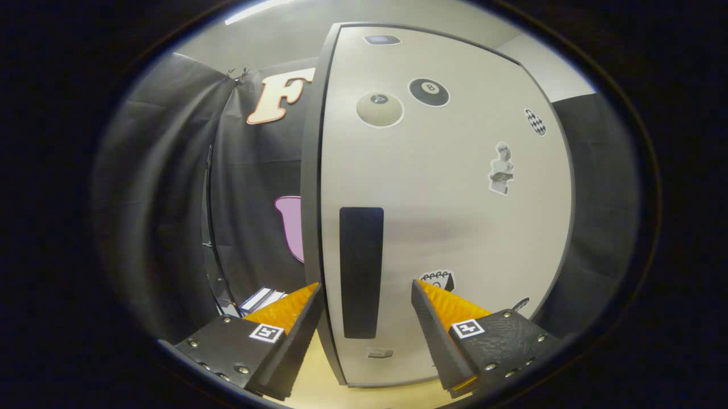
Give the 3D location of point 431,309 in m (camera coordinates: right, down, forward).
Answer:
(0.038, 0.067, 0.092)

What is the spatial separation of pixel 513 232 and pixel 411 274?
0.12 m

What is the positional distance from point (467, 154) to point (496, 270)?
0.14m

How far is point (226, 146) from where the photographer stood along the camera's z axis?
553 mm

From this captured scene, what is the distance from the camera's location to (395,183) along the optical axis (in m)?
0.14

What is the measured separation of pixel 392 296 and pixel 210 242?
81.8 cm

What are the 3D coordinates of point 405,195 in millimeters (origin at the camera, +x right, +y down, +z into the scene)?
(29, -15, 145)

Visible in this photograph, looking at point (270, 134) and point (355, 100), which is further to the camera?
point (270, 134)

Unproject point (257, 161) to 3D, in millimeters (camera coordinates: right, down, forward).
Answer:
(-407, -212, 574)

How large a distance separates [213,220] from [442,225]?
829 mm

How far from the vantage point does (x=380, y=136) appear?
5.51 inches

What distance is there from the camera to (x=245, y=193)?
1.932 ft

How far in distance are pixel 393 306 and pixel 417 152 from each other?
0.16 m

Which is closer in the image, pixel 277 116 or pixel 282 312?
pixel 282 312

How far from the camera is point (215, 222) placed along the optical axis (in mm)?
582

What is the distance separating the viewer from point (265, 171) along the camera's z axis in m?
0.58

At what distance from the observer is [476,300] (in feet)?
0.52

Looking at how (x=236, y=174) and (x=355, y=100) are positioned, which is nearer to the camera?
(x=355, y=100)

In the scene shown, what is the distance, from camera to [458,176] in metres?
0.15

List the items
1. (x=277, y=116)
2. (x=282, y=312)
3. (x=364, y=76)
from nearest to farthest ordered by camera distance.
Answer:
(x=282, y=312)
(x=364, y=76)
(x=277, y=116)

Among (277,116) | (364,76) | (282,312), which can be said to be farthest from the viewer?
(277,116)

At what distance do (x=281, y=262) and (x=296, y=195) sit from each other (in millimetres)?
300

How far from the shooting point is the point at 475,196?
0.15m
